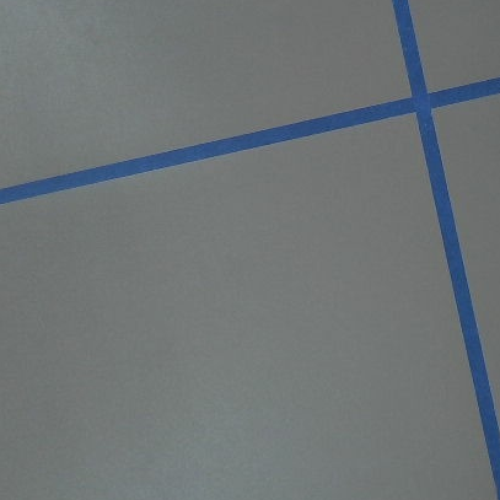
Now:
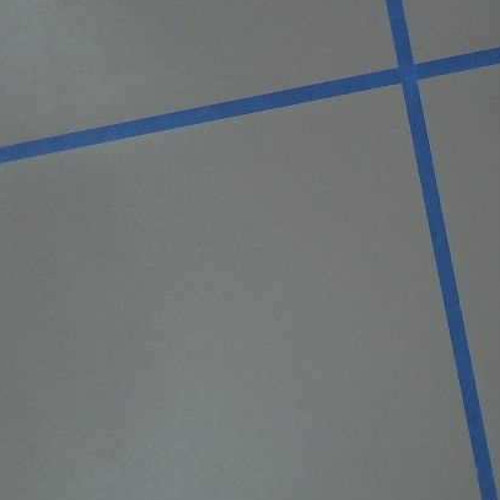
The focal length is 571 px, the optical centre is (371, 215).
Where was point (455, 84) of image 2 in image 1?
[468, 111]
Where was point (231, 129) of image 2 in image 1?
[253, 159]
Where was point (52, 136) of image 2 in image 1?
[85, 169]
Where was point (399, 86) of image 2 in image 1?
[414, 115]
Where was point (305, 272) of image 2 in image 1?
[326, 295]
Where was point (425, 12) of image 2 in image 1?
[438, 43]
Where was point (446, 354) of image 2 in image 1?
[464, 373]
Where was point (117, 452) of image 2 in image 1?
[150, 468]
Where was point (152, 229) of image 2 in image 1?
[181, 255]
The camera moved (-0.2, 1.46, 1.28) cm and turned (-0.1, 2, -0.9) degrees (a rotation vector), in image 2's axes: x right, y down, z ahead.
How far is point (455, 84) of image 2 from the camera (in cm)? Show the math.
Match in image 1: (468, 111)
Lens distortion: small
Without the rotation = (468, 111) rotated by (0.1, -2, 0.9) degrees = (449, 112)
Disparity in y = 112 - 84 = 28 px
Pixels from centre = 112 - 215 = -103 px
Depth = (focal length × move down - pixels from centre × move ahead) / disparity = (571 × 1.46 - (-103) × 1.28) / 28 = (833.66 - (-131.84)) / 28 = 965.5 / 28 = 34.5 cm
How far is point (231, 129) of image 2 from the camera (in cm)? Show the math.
Match in image 1: (253, 159)
Lens distortion: small
Without the rotation = (253, 159) rotated by (0.1, -2, 0.9) degrees = (233, 156)
Disparity in y = 156 - 129 = 27 px
Pixels from centre = 156 - 215 = -59 px
Depth = (focal length × move down - pixels from centre × move ahead) / disparity = (571 × 1.46 - (-59) × 1.28) / 27 = (833.66 - (-75.52)) / 27 = 909.18 / 27 = 33.7 cm
